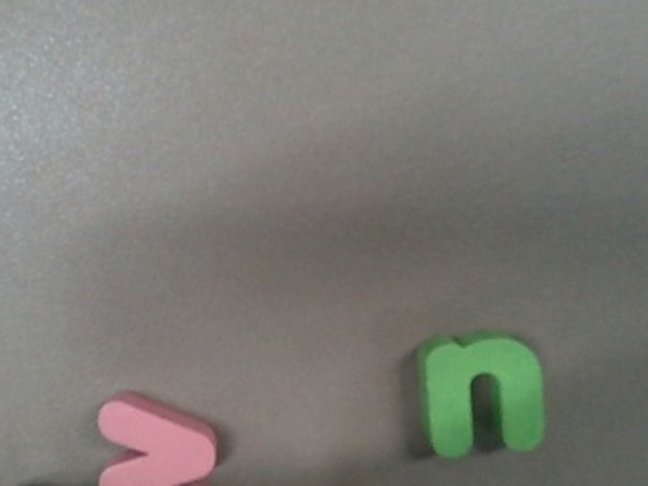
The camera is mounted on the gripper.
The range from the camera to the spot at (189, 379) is 15 cm.
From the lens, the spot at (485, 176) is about 15 cm away.
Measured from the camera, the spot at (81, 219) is 15 cm away.
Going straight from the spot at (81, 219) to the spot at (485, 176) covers 8 cm.
